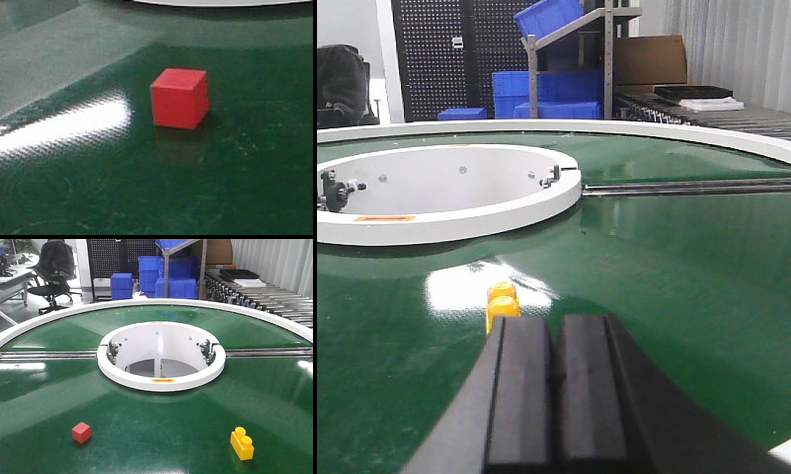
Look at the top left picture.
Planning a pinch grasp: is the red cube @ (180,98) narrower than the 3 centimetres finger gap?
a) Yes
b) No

b

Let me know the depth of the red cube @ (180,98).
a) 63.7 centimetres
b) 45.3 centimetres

b

